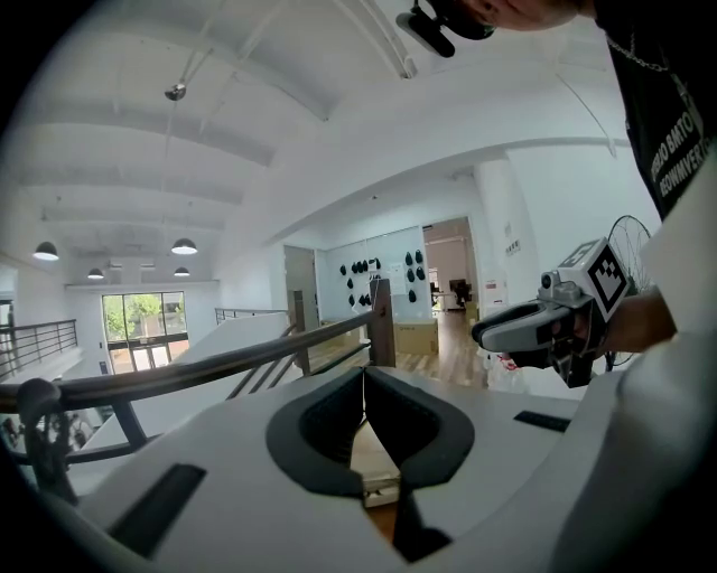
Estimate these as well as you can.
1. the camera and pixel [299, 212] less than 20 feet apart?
Yes
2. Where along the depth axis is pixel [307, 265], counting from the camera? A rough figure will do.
13 feet
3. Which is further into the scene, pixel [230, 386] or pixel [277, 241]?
Pixel [277, 241]
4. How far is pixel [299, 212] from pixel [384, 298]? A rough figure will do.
5 feet
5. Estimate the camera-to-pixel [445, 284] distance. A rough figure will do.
17 feet
